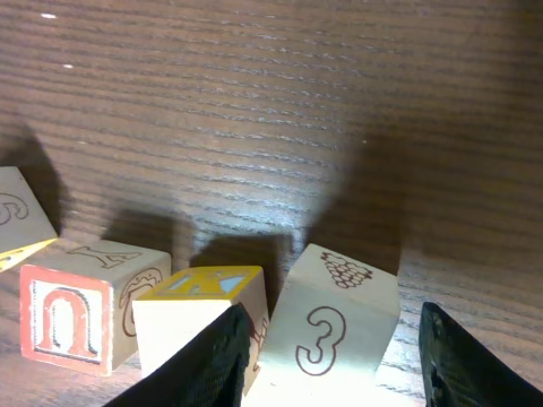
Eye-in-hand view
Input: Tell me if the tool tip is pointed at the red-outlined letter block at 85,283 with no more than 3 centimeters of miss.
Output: no
